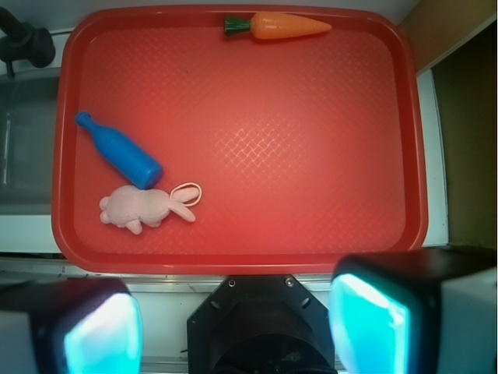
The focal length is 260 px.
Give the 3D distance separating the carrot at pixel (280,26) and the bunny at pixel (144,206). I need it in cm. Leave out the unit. 25
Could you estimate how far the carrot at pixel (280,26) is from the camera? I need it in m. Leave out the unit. 0.28
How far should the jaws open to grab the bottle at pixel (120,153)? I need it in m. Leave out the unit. 0.03
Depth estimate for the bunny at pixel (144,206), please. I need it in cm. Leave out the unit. 25
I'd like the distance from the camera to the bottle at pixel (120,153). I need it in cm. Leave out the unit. 26
